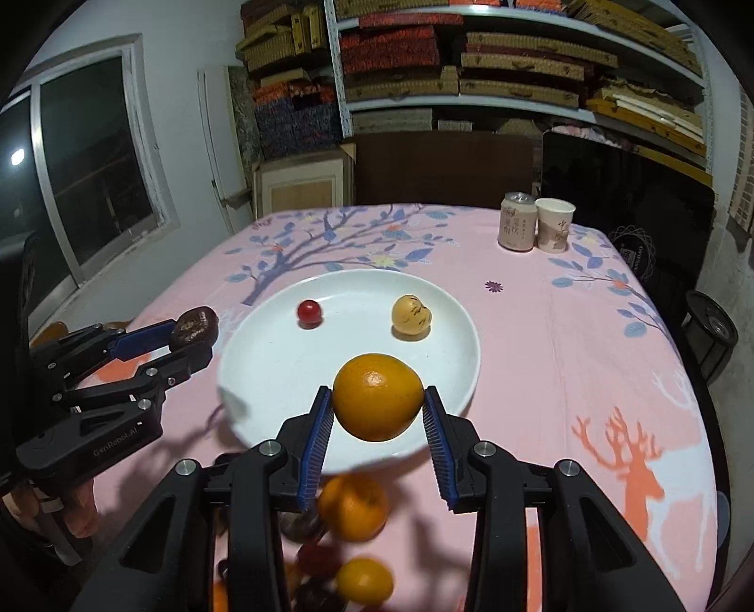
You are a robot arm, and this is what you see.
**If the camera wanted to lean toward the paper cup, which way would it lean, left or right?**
right

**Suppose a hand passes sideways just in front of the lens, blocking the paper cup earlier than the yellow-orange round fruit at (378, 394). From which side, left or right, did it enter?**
right

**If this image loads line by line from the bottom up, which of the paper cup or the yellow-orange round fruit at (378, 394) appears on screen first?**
the yellow-orange round fruit

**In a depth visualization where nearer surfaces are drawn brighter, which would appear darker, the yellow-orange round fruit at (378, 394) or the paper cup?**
the paper cup

